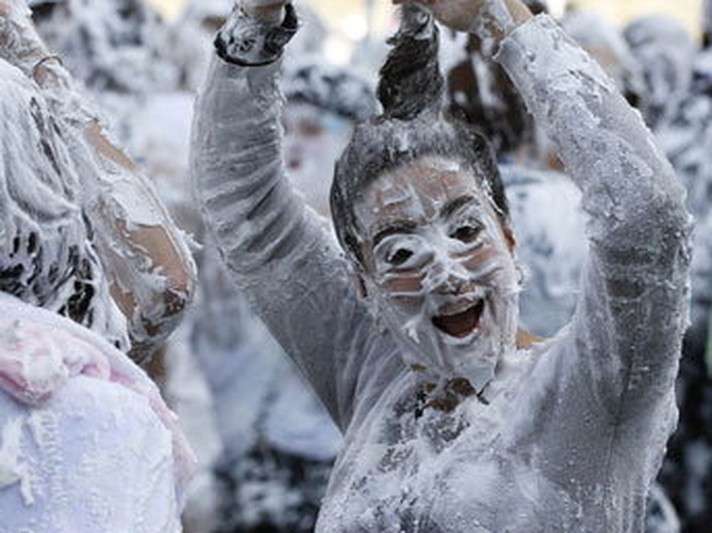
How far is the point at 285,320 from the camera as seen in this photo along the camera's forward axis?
6831mm

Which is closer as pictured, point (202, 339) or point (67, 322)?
point (67, 322)

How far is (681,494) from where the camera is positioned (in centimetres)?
1375

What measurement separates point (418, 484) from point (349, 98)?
6.19 metres

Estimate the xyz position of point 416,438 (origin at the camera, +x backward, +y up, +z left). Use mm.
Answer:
(-6383, -263, -92)

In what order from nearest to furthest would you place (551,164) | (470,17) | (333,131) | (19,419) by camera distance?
(19,419), (470,17), (551,164), (333,131)

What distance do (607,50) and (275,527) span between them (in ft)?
7.22

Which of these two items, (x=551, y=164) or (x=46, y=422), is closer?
(x=46, y=422)

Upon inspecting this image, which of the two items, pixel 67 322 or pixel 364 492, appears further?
pixel 364 492

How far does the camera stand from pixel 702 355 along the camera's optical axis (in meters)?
13.9

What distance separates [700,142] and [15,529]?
10.9 meters

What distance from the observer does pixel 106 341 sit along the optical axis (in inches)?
195

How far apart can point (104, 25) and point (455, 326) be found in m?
6.74

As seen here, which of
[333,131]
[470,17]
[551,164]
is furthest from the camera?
[333,131]

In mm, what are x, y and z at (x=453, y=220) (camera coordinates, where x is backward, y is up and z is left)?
(-6356, 69, -148)

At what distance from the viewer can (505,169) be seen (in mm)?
9875

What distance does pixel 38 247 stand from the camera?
470cm

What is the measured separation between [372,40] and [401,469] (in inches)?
373

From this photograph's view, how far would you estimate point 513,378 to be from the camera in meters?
6.27

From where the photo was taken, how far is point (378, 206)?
21.2 ft

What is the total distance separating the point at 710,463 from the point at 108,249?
24.3 feet

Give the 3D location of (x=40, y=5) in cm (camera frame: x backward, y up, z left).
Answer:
(-1220, 76, 92)

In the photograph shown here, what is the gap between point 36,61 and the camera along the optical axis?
6565 mm
